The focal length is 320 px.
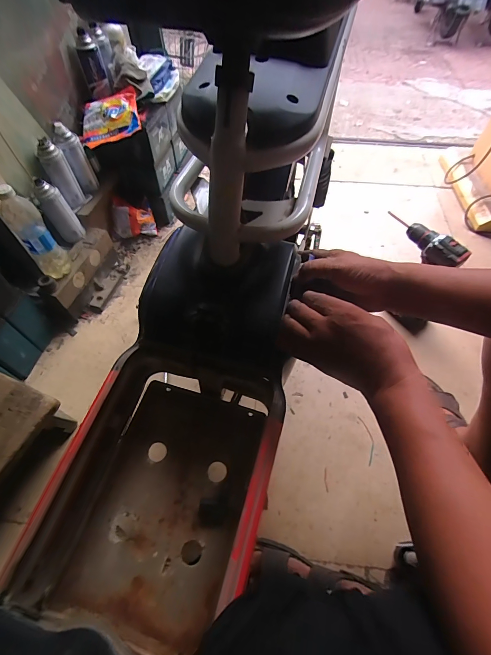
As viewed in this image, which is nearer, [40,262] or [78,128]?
[40,262]

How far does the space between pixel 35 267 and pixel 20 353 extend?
22.1cm

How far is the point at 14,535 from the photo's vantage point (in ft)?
2.00

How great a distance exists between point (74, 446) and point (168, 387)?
17.9 cm

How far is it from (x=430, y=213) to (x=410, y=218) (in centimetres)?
7.9

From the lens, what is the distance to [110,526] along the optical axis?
0.47 metres

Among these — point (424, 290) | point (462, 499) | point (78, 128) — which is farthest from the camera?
point (78, 128)

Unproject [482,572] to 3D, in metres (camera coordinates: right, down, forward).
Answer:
(0.155, 0.161, 0.208)

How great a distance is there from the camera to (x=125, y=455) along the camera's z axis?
20.22 inches

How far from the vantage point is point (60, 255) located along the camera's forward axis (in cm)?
79.0

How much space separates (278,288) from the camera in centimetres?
44.1

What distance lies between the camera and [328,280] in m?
0.42

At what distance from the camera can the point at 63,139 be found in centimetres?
79.7

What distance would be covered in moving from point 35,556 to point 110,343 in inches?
20.37

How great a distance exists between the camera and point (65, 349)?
32.72 inches

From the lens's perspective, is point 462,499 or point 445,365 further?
point 445,365

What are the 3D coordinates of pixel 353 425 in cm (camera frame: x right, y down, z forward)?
(24.1, 21.8, 70.3)

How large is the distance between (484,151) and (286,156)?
1200mm

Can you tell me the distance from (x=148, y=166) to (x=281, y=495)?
36.90 inches

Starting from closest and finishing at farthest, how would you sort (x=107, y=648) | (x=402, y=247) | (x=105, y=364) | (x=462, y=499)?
(x=462, y=499)
(x=107, y=648)
(x=105, y=364)
(x=402, y=247)

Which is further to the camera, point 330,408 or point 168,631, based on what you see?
point 330,408

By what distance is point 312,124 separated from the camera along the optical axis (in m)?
0.34

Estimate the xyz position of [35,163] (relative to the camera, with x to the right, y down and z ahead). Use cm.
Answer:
(-50.4, -39.3, 75.8)
